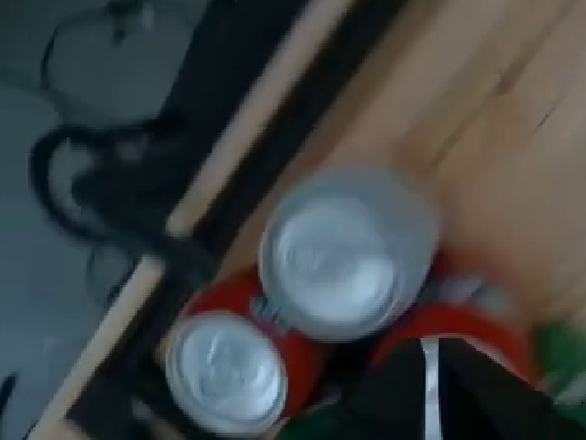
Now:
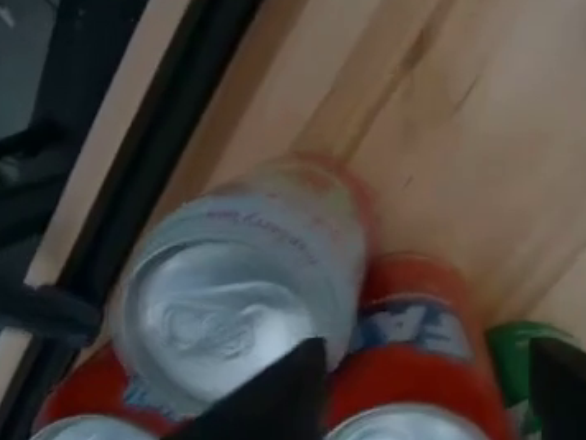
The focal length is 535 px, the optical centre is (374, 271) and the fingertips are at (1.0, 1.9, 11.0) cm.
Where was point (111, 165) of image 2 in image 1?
[244, 154]
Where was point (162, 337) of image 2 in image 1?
[286, 266]
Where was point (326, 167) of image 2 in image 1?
[417, 171]
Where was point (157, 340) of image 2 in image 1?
[283, 267]
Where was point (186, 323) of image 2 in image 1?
[304, 259]
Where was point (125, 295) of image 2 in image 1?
[265, 235]
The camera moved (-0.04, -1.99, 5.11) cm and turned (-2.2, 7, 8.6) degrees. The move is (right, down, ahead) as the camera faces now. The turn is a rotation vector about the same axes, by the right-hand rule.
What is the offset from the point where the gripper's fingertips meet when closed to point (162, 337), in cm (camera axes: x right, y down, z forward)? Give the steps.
Same point in image 1: (286, 266)
Lens distortion: small
With the camera's turn undone = (286, 266) rotated by (2.2, -7, -8.6) degrees = (216, 264)
Shift in y = 264 − 337 = -73 px
Pixels from centre = 264 − 271 = -7 px
Depth = (focal length × move down − pixels from centre × move ahead) ÷ shift = (535 × (-1.99) − (-7) × 5.11) ÷ (-73) = (-1064.65 − (-35.77)) ÷ (-73) = -1028.88 ÷ (-73) = 14.1 cm
Right of the camera = (x − centre x) × depth ÷ focal length = (162 − 374) × 14.1 ÷ 535 = -5.6 cm
Down from the camera = (y − centre y) × depth ÷ focal length = (337 − 271) × 14.1 ÷ 535 = 1.7 cm
Offset = (right, down, depth) − fingertips = (-5.6, 1.7, 14.1) − (1.0, 1.9, 11.0) = (-6.6, -0.2, 3.1) cm
Between the fingers? no
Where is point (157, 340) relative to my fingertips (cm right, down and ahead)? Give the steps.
Same point in image 1: (283, 267)
Lens distortion: small
With the camera's turn undone = (283, 267) rotated by (2.2, -7, -8.6) degrees = (213, 265)
Shift in y = 265 − 340 = -75 px
Pixels from centre = 265 − 271 = -6 px
Depth = (focal length × move down − pixels from centre × move ahead) ÷ shift = (535 × (-1.99) − (-6) × 5.11) ÷ (-75) = (-1064.65 − (-30.66)) ÷ (-75) = -1033.99 ÷ (-75) = 13.8 cm
Right of the camera = (x − centre x) × depth ÷ focal length = (157 − 374) × 13.8 ÷ 535 = -5.6 cm
Down from the camera = (y − centre y) × depth ÷ focal length = (340 − 271) × 13.8 ÷ 535 = 1.8 cm
Offset = (right, down, depth) − fingertips = (-5.6, 1.8, 13.8) − (1.0, 1.9, 11.0) = (-6.6, -0.1, 2.8) cm
Between the fingers? no
